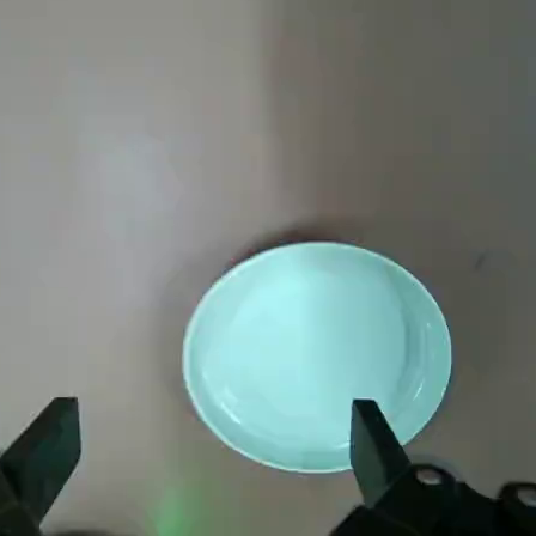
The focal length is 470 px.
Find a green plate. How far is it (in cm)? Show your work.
Pixel: (317, 354)
Endpoints: (182, 358), (451, 358)
Size in pixels = 451 - 182 = 269 px
Real size ~ 19.1 cm
Depth = focal length * real size / size in pixels = 470 * 19.1 / 269 = 33.4 cm
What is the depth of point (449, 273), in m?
0.328
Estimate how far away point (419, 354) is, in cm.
34.3
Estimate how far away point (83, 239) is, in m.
0.336
